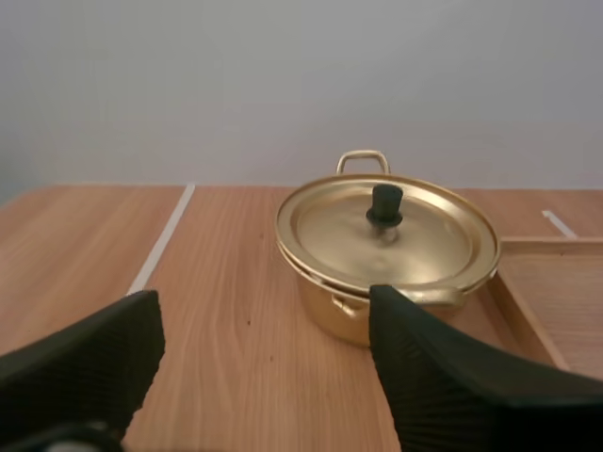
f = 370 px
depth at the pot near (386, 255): 254 mm
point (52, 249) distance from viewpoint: 368 mm
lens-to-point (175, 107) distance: 432 mm
